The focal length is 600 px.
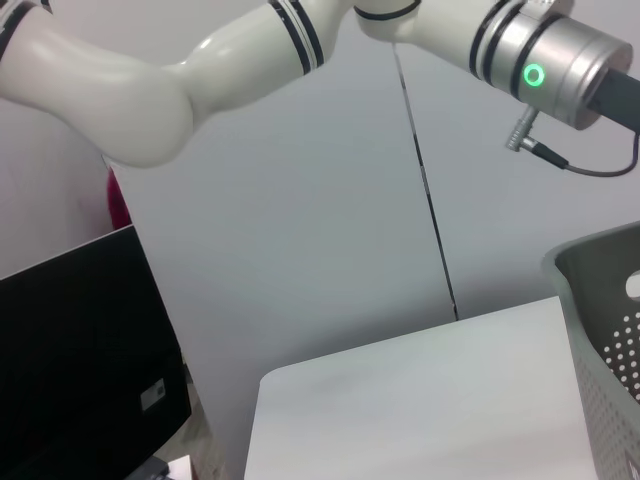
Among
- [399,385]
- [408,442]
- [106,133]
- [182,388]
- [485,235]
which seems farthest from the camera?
[182,388]

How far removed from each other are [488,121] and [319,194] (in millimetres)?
239

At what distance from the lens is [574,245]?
0.47 metres

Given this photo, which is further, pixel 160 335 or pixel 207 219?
pixel 160 335

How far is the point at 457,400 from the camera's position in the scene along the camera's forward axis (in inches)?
25.94

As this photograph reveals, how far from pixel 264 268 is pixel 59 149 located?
1.86 m

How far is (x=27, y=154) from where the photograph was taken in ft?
7.47

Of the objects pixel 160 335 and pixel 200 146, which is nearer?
pixel 200 146

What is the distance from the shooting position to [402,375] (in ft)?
2.43

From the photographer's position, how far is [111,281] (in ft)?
2.89

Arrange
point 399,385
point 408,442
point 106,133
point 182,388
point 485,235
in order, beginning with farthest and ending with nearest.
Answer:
point 182,388 > point 485,235 > point 399,385 > point 408,442 > point 106,133

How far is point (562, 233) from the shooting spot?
84.1cm

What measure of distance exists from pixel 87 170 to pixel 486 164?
2064mm

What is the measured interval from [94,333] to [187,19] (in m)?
0.45

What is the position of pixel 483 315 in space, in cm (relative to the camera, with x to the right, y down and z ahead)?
(21.6, 9.8, 83.1)

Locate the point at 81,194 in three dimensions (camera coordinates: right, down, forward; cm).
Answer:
(-98.3, -19.9, 245.6)

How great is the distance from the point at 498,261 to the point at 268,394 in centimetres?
36.6

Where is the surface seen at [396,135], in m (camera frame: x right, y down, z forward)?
(0.092, -0.142, 0.792)

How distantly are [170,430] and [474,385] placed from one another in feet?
1.77

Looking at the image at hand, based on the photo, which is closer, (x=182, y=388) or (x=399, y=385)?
(x=399, y=385)

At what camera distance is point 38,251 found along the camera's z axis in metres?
2.27

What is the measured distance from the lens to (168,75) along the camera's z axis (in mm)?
394

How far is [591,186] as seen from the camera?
81.4 cm
